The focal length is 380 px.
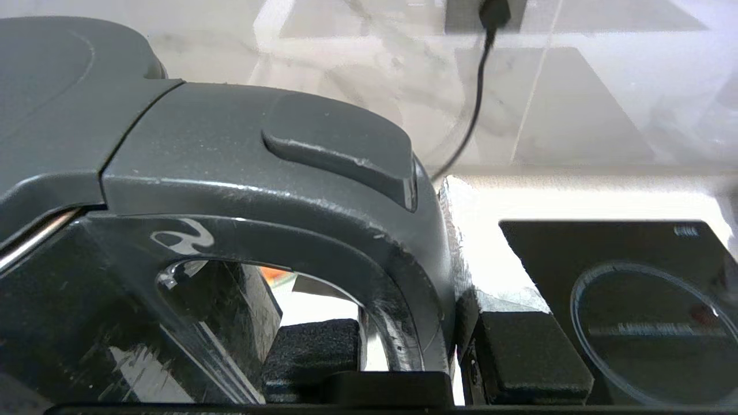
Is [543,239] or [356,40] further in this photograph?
[543,239]

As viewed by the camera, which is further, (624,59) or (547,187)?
(547,187)

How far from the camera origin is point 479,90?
484 mm

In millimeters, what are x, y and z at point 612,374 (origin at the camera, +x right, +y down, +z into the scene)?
(273, 181, 418)

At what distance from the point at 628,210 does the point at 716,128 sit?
0.157m

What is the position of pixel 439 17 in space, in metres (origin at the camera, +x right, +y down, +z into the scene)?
(0.079, -0.222, 0.421)

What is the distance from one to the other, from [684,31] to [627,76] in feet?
0.217

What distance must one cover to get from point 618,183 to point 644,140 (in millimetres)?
76

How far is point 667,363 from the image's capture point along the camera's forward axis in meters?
0.423

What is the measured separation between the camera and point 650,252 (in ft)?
1.723

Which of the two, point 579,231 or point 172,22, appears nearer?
point 172,22

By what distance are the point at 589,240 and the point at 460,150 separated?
8.98 inches

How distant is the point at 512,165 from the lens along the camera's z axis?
58.2 cm

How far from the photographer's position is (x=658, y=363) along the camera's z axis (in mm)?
423

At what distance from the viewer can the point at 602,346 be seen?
43.9cm

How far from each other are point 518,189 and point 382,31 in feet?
1.085

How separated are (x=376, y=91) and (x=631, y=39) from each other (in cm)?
30.8

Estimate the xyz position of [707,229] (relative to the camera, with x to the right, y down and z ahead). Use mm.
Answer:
(500, 23, 550)

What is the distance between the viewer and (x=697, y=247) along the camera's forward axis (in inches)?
20.80

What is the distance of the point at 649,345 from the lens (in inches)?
17.20

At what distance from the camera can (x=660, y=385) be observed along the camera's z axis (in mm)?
408
